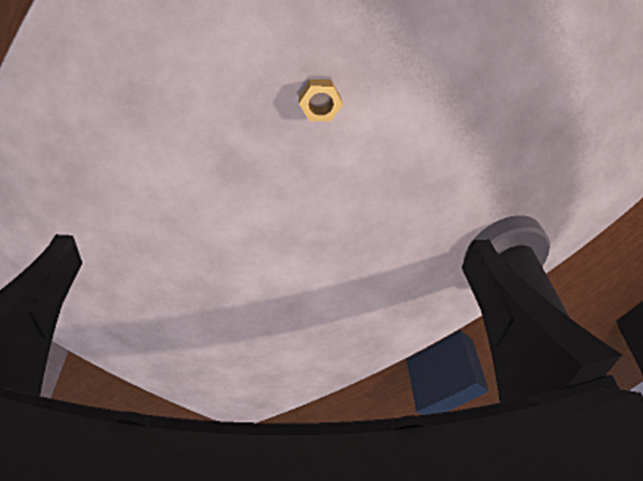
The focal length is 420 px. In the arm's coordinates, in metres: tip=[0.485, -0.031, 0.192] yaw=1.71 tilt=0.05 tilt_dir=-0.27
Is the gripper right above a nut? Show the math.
Nut: pixel (324, 111)
Spot straight below the gripper: (280, 39)
Error right in the image ≈ 0.032 m
Error up in the image ≈ -0.048 m
Image right, in the arm's axes = (cos(yaw), sin(yaw)) = (cos(1.71), sin(1.71)) = (-0.139, 0.990)
Image up, in the arm's axes = (-sin(yaw), cos(yaw)) = (-0.990, -0.139)
Move = error right * image right + error up * image up = 0.032 * (-0.139, 0.990) + (-0.048) * (-0.990, -0.139) = (0.043, 0.038) m
Goal = tip + move = (0.485, -0.031) + (0.043, 0.038) = (0.528, 0.007) m
Length of the move = sqrt(0.043^2 + 0.038^2) = 0.057 m
Lined up (within 0.02 m)? 0.057 >= 0.02, so no
